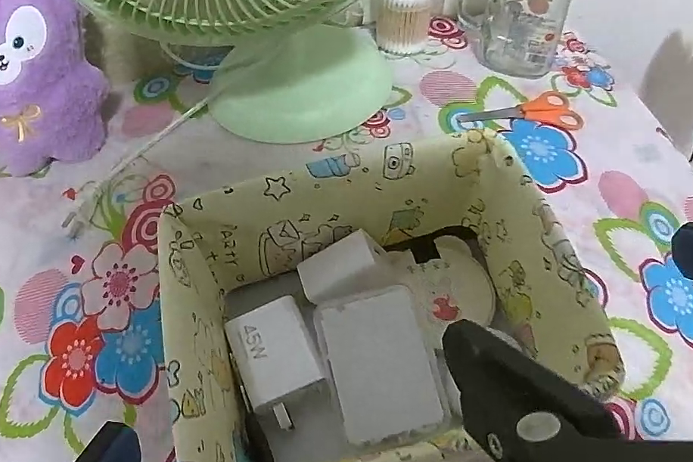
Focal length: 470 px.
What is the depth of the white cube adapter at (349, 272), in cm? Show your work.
Physical size ≈ 3.2 cm
Opposite edges: (340, 240), (355, 293)
Size in the image = √((355 − 340)² + (293 − 240)²) = 55 px
Depth = focal length × physical size ÷ size in the image = 470 × 3.2 ÷ 55 = 27.3 cm
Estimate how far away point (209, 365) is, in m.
0.227
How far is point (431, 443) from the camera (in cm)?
17.2
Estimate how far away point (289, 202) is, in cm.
24.4
